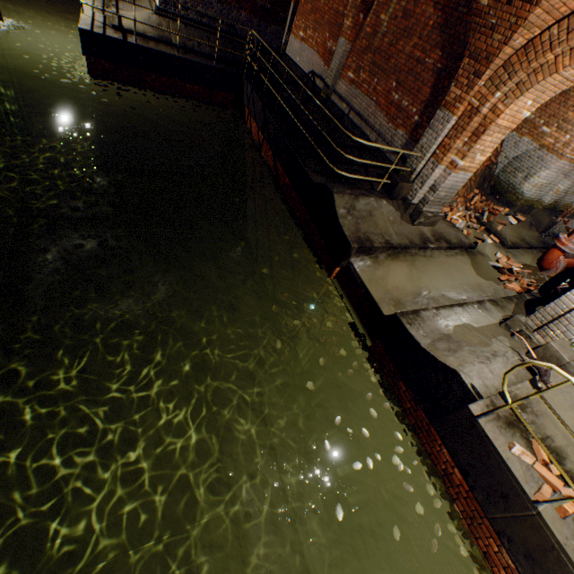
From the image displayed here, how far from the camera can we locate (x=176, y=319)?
9.19 meters

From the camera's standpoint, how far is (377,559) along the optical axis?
5.91 metres

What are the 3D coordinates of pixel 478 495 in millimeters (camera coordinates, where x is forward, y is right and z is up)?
(3932, 2623, -2857)

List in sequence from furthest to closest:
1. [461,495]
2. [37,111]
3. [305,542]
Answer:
1. [37,111]
2. [305,542]
3. [461,495]

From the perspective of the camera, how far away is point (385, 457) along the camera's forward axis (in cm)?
553

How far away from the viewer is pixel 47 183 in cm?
1086

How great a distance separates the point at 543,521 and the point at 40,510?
27.7ft

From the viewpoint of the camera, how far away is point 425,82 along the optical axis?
265 inches

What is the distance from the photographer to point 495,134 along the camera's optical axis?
5.84 meters

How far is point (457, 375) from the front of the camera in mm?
4059

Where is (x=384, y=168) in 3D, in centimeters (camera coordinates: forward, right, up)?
(785, 266, 325)

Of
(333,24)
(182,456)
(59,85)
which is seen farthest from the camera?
(59,85)

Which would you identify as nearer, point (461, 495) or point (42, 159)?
point (461, 495)

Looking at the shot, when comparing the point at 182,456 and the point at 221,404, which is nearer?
the point at 182,456

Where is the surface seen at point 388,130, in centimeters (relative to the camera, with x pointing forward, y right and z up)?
(775, 275, 423)

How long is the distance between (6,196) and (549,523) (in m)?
15.5

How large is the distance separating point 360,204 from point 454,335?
3.43 meters

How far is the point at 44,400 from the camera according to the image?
689cm

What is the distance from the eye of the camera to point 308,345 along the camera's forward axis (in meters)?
8.21

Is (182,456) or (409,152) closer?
(409,152)

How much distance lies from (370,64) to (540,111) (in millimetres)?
5563

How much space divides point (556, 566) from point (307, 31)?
15.0 m

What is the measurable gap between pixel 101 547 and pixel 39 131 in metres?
15.8
